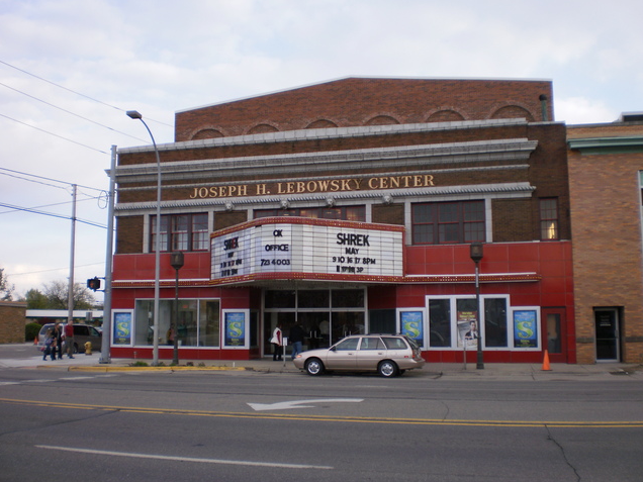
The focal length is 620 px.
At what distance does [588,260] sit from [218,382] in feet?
49.0

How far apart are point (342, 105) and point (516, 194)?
46.5 ft

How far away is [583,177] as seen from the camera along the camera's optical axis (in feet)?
80.2

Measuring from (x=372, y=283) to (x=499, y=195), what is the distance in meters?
6.28

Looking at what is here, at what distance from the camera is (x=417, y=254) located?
1009 inches

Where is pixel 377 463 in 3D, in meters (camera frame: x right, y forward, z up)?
(0.72, 7.93, -2.85)

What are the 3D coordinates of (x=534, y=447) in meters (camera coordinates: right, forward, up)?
(2.98, 8.67, -2.89)

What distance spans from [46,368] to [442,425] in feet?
67.9

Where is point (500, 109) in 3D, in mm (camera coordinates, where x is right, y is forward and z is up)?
(9948, 34275, 7287)

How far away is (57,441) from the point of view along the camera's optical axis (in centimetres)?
961

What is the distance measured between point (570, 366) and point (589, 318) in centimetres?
212

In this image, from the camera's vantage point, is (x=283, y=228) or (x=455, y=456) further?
(x=283, y=228)

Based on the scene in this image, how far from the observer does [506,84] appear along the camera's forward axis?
34.3 metres

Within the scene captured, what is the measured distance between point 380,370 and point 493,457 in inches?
482

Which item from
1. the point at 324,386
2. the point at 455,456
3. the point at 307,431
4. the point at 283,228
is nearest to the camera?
the point at 455,456

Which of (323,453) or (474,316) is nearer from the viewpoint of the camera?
(323,453)

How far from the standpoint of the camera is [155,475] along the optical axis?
7.55m

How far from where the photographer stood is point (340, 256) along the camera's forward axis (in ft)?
80.0

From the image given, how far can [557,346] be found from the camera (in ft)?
79.6

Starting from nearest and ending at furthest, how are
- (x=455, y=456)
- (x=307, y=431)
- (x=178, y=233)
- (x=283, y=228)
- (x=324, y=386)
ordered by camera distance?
(x=455, y=456)
(x=307, y=431)
(x=324, y=386)
(x=283, y=228)
(x=178, y=233)

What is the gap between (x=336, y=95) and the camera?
36.1 meters

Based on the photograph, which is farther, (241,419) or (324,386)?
(324,386)

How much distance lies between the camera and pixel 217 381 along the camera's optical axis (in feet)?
62.9
